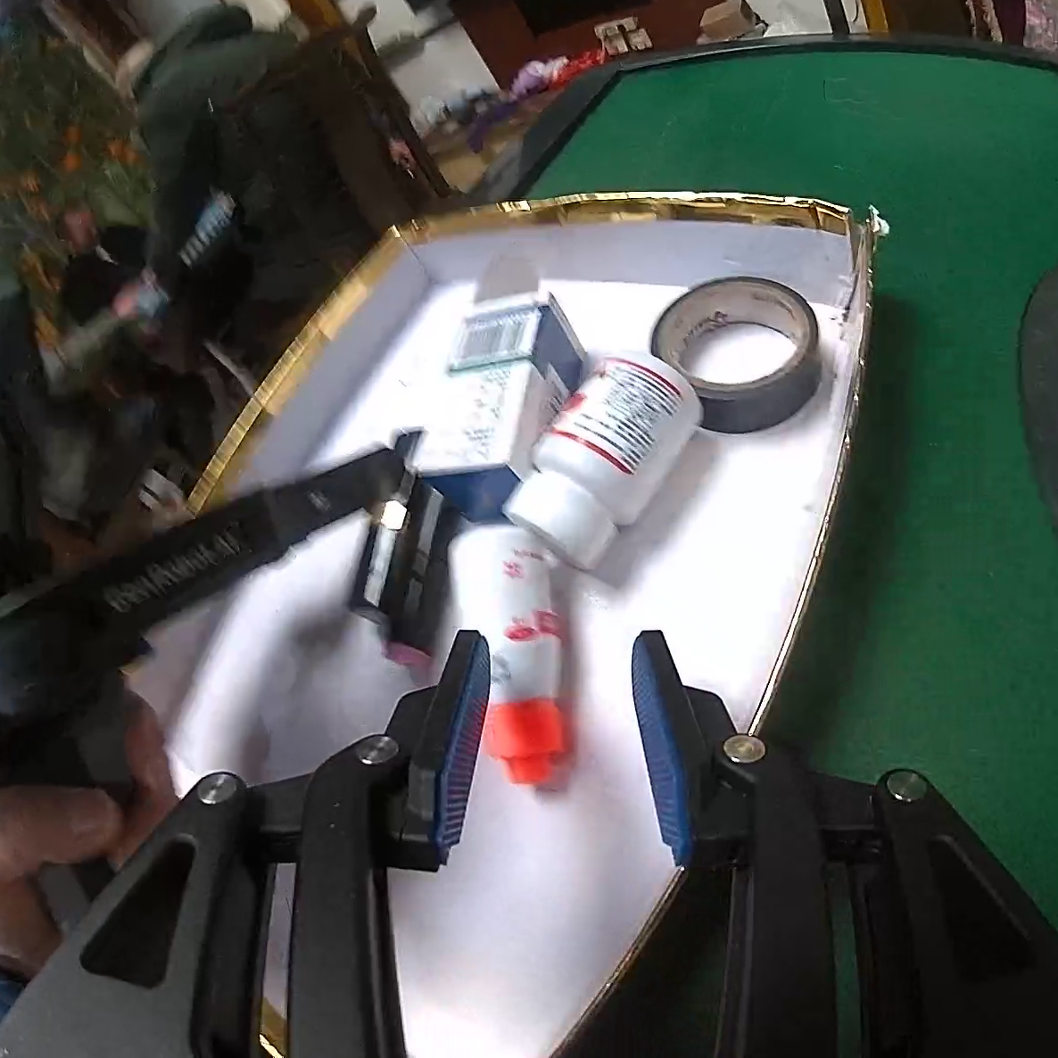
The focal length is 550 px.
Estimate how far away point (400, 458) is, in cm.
16.8
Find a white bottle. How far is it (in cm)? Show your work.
Pixel: (608, 451)
Endpoints: (545, 541), (667, 365)
Apparent size = sqrt((667 - 545)^2 + (541 - 365)^2) = 214 px
Actual size ≈ 5.8 cm
Distance = focal length * actual size / apparent size = 550 * 5.8 / 214 = 14.9 cm
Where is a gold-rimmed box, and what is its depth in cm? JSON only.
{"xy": [558, 879], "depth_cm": 12.1}
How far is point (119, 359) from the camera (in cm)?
112.4
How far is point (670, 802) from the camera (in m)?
0.07
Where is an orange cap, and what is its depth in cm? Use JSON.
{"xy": [524, 733], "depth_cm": 12.9}
